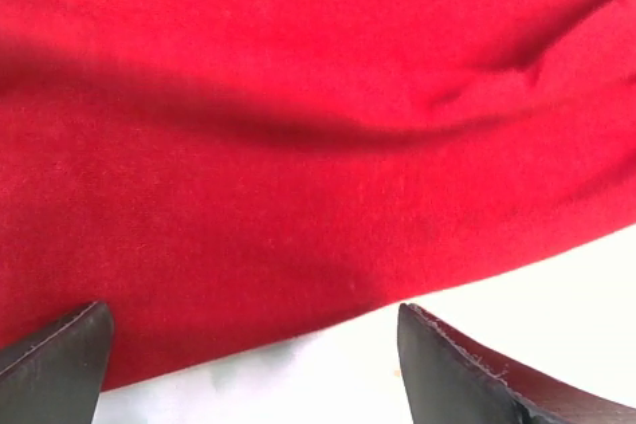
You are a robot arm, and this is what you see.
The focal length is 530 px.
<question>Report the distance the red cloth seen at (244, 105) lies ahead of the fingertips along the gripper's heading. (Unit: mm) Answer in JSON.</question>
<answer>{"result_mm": 43}</answer>
